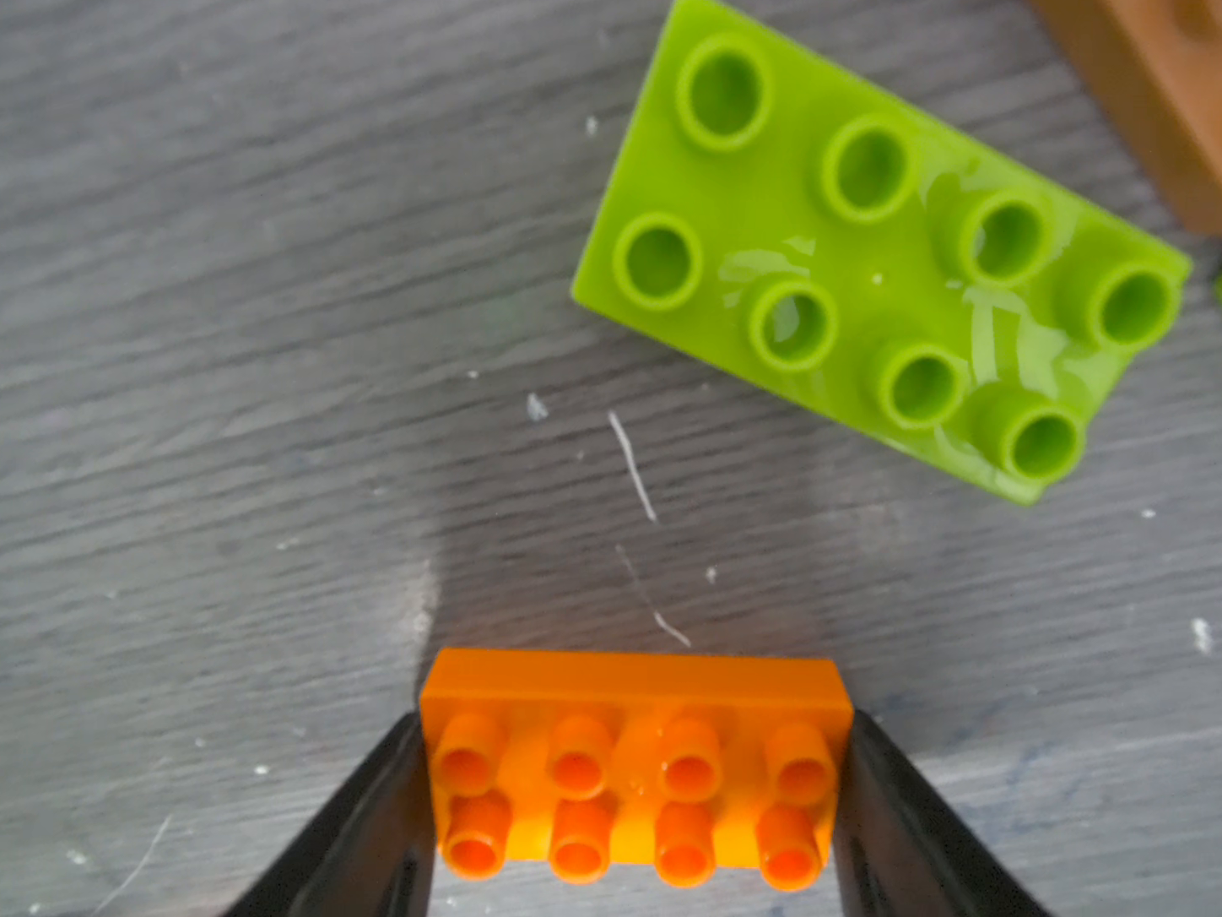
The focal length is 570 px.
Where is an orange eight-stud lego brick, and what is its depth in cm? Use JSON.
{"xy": [660, 761], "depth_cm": 8.0}
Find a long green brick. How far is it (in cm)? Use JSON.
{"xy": [818, 240], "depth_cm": 6.0}
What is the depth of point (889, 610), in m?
0.086
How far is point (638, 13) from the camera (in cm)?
6.3
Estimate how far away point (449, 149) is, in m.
0.068
